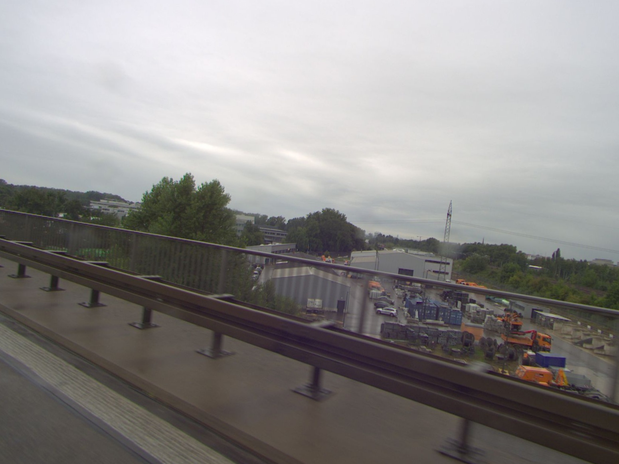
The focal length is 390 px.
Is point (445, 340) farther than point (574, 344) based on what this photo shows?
No

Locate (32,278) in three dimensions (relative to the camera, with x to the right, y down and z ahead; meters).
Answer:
(-5.00, 0.82, 7.54)

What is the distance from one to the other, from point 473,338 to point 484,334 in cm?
338

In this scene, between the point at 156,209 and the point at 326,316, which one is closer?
the point at 156,209

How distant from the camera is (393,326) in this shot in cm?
6285

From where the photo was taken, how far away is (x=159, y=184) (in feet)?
127

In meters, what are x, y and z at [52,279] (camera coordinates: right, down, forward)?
(-4.07, 0.74, 6.59)

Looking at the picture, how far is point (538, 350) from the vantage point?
59845 mm

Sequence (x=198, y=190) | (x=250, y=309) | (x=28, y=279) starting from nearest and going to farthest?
(x=28, y=279) < (x=198, y=190) < (x=250, y=309)

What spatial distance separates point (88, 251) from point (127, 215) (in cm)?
3270

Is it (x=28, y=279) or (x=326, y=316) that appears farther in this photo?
(x=326, y=316)

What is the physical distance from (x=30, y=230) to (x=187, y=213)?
27.5 m

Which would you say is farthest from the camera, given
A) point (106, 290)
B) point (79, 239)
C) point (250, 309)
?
point (250, 309)

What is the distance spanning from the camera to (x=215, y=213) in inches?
1428

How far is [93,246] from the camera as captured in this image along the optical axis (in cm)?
791

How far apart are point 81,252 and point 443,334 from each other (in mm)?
60041

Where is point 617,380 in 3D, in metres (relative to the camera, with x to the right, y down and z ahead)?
(42.77, 19.79, 51.02)

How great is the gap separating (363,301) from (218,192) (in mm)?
34349

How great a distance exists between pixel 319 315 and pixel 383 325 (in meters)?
11.1

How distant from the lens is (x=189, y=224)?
36558 millimetres

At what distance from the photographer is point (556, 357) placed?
50.6 m

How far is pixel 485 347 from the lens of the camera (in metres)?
56.7

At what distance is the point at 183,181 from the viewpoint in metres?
37.0
